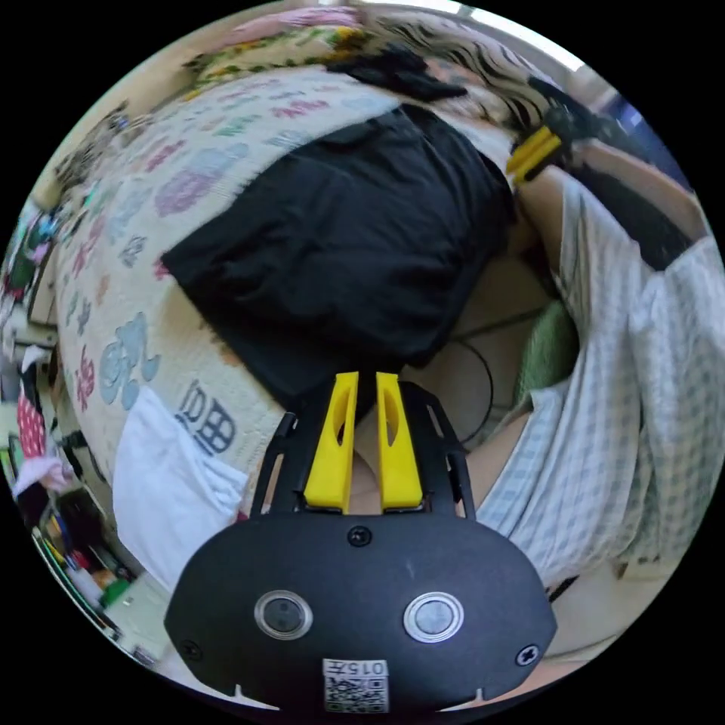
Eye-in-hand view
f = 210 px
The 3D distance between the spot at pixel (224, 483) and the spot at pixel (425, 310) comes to 0.339 m.
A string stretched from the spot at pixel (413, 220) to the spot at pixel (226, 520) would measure 0.454 m.
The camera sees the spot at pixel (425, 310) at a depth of 0.276 m.
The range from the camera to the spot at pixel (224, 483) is 0.200 m.
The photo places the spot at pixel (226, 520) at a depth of 0.175 m.
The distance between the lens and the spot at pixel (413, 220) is 0.256 m.
